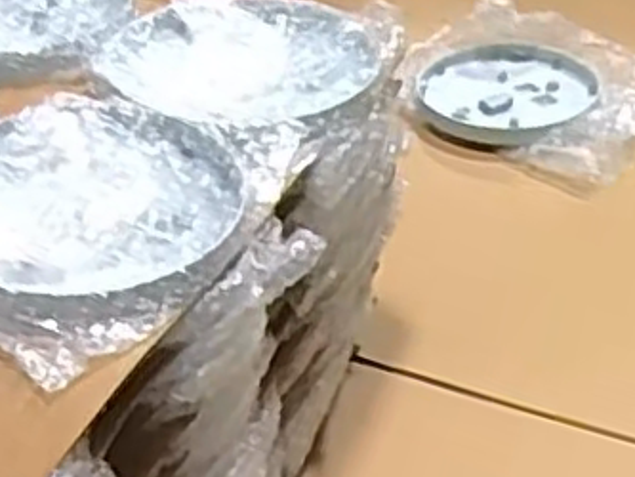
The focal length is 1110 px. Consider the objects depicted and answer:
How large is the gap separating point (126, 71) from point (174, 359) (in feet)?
0.595

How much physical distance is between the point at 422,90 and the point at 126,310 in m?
0.527

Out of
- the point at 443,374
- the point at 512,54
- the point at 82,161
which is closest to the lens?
the point at 82,161

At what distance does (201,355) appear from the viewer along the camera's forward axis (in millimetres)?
434

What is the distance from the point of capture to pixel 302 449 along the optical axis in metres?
0.582

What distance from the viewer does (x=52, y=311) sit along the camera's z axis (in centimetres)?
40.0

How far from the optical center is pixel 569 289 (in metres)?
0.718

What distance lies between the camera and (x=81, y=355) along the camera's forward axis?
39.2cm

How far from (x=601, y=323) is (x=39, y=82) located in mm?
368

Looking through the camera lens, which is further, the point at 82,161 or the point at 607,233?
the point at 607,233

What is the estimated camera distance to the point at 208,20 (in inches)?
23.44

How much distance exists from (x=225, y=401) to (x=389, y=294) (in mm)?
250

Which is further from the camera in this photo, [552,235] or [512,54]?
[512,54]

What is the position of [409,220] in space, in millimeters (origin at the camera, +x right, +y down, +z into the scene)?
(60, -12, 761)

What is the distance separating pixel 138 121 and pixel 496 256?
12.42 inches

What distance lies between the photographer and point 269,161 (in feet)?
1.597

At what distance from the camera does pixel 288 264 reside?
448mm

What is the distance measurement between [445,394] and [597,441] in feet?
0.283

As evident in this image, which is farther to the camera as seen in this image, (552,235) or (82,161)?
(552,235)

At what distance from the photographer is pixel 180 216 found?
18.25 inches

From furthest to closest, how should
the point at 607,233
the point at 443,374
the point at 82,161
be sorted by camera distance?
1. the point at 607,233
2. the point at 443,374
3. the point at 82,161

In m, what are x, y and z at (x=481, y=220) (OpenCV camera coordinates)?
(0.109, -0.012, 0.769)

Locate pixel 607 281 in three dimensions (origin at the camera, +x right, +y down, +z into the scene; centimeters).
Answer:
(17.9, 2.7, 72.3)
